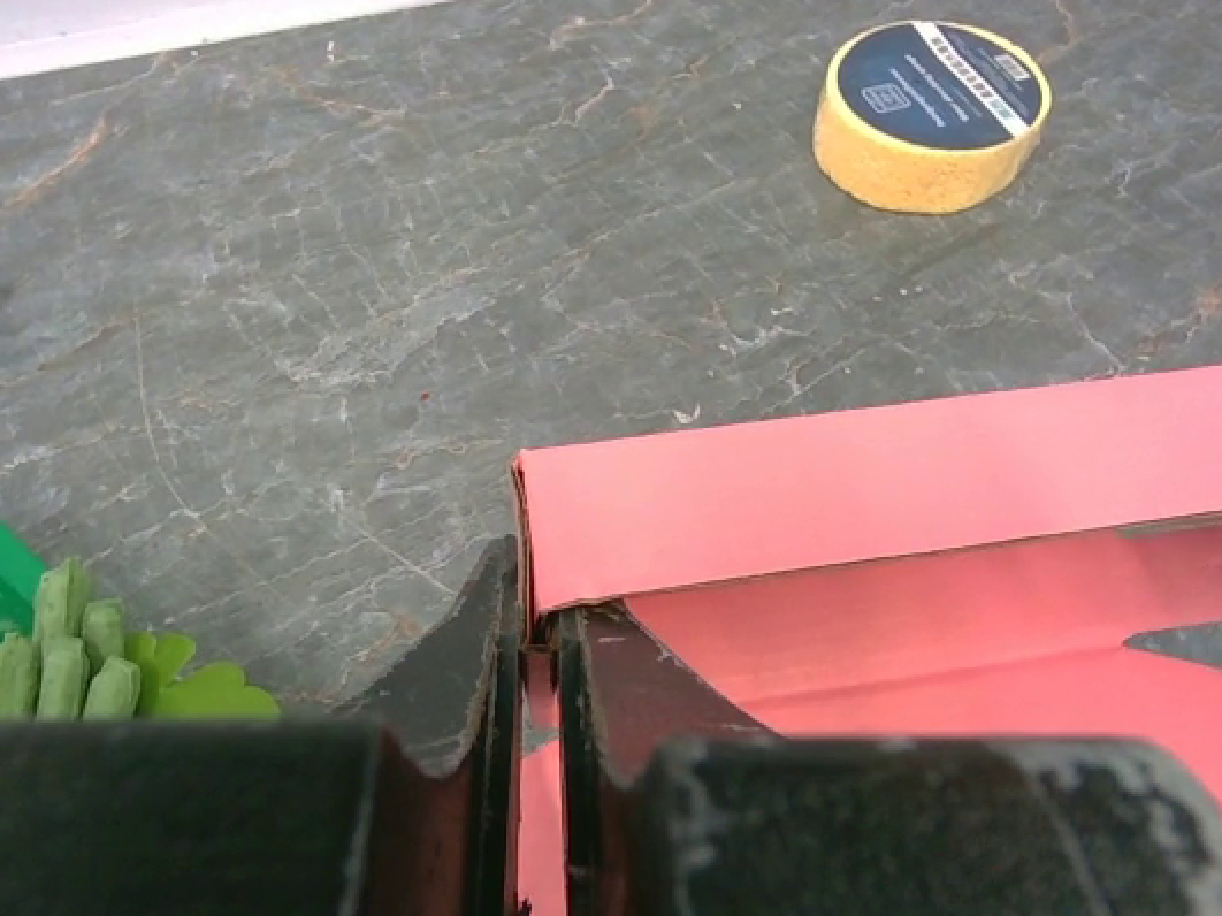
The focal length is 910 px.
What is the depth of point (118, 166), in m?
0.472
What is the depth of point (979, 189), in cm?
42.5
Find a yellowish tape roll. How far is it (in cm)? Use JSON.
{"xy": [935, 107], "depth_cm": 41.9}
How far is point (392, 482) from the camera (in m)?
0.361
